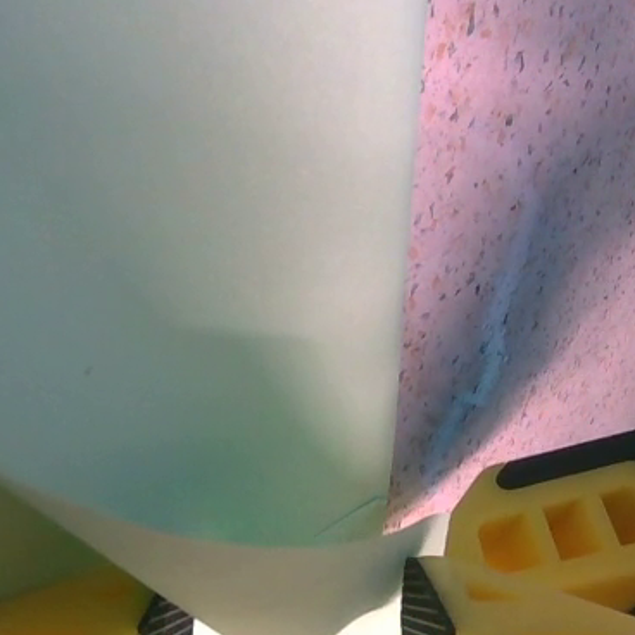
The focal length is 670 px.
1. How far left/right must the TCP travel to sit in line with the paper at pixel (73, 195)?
2.1 cm left
